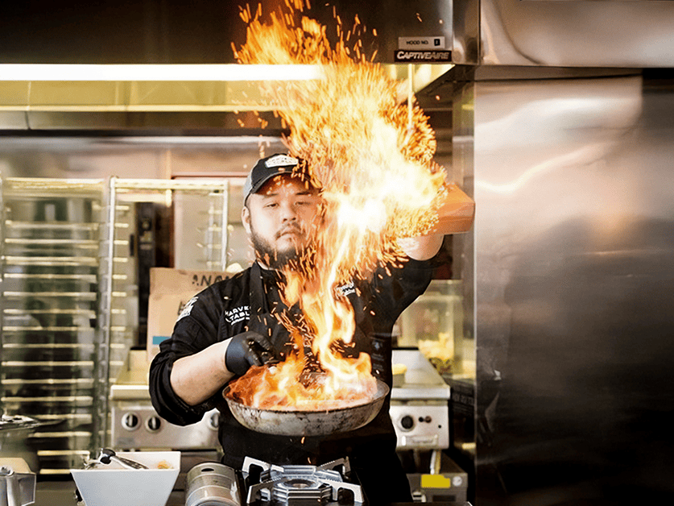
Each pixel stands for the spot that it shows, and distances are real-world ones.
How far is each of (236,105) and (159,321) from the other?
107 centimetres

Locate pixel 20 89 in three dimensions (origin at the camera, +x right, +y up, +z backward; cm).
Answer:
(-158, 82, -333)

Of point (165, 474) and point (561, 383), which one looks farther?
point (561, 383)

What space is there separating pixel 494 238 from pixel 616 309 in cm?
56

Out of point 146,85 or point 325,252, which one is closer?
point 325,252

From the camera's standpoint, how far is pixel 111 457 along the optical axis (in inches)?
78.9

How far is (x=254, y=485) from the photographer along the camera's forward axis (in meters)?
1.99

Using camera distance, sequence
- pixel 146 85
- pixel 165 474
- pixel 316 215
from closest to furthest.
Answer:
1. pixel 165 474
2. pixel 316 215
3. pixel 146 85

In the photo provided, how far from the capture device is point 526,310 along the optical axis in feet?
8.67

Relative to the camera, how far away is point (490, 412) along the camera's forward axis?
2.64 m

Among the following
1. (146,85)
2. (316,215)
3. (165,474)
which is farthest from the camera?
(146,85)

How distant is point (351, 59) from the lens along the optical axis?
247cm

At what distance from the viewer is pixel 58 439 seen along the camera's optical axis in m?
3.67

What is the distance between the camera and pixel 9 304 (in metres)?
3.61

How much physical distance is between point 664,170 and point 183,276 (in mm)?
2002

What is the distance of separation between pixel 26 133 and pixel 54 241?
60 cm

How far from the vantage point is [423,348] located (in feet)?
10.4

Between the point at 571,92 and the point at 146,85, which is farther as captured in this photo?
the point at 146,85

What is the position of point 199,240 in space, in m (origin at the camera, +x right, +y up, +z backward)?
(-0.74, 0.07, -3.61)

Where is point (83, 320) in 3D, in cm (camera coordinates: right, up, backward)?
(-141, -37, -372)

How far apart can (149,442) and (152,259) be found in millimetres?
1128

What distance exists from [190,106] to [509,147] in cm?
155

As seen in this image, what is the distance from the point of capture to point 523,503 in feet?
8.69
